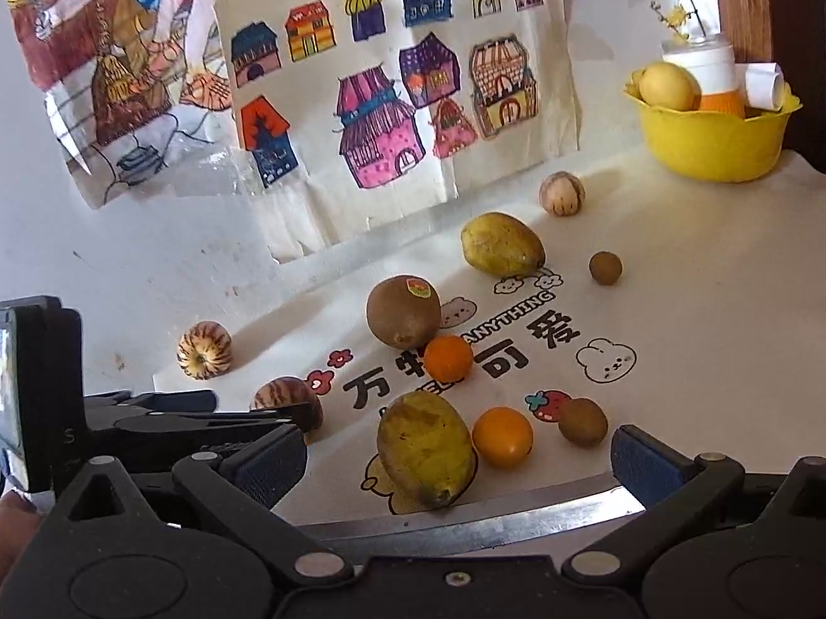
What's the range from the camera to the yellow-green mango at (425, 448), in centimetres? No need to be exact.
23 centimetres.

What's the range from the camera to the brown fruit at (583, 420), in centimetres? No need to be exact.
26 centimetres.

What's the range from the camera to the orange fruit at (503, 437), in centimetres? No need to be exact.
25 centimetres.

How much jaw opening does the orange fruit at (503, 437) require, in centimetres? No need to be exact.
4 centimetres.

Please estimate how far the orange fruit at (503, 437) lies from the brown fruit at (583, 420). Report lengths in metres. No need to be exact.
0.05 metres.

